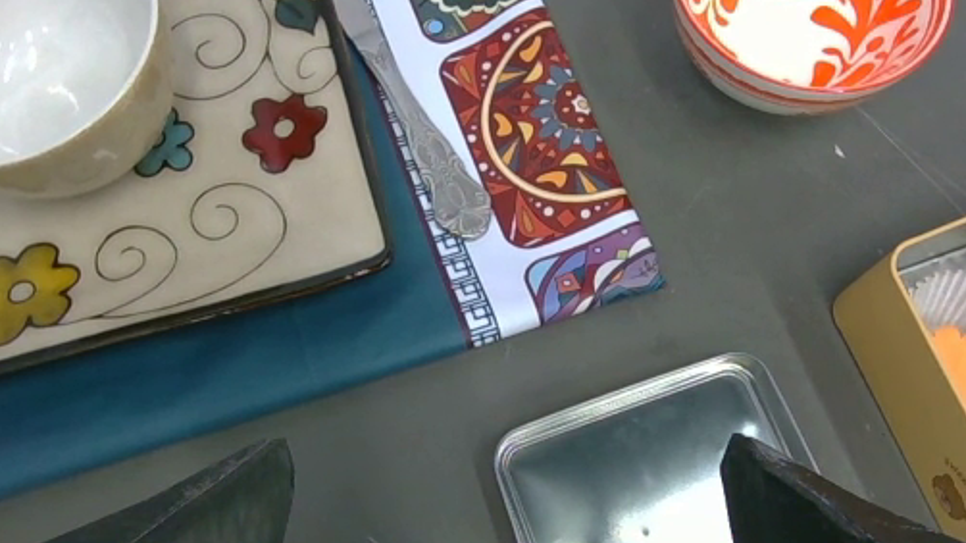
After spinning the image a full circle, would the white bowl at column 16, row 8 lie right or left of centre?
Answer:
left
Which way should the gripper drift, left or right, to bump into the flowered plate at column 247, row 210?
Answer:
left
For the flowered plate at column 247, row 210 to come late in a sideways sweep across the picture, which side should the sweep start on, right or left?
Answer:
right
